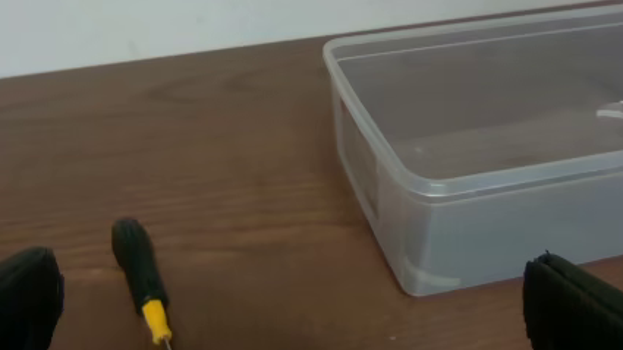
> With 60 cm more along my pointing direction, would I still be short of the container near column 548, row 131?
nope
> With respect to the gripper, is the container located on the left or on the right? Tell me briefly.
For the container, it's right.
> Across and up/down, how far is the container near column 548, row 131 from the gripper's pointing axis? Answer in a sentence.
The gripper should go 22.6 cm to the right and 12.9 cm down.
